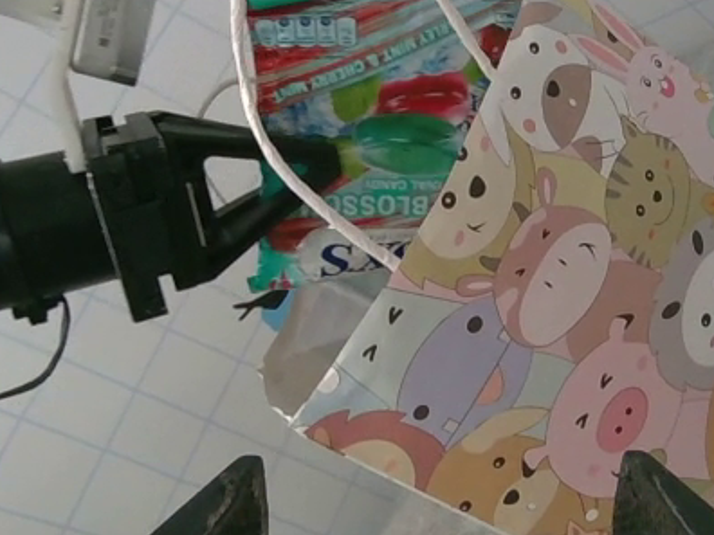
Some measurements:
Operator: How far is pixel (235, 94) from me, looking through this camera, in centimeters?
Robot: 78.1 centimeters.
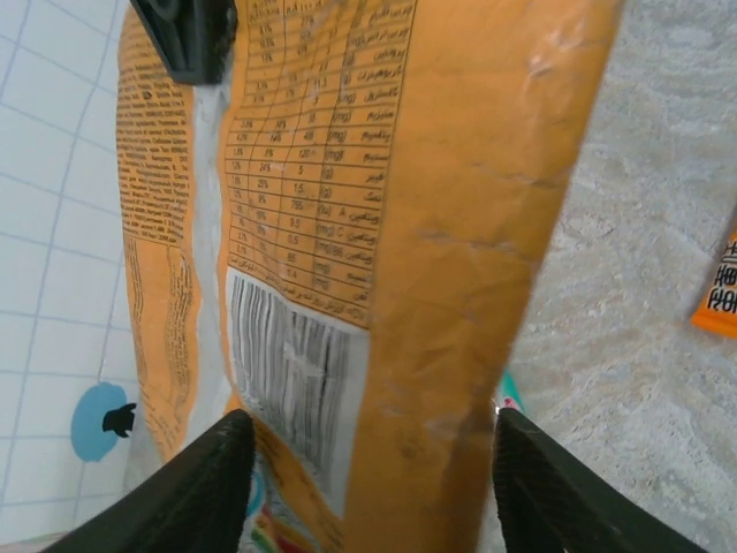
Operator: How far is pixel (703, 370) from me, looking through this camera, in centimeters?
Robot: 21.6 centimeters.
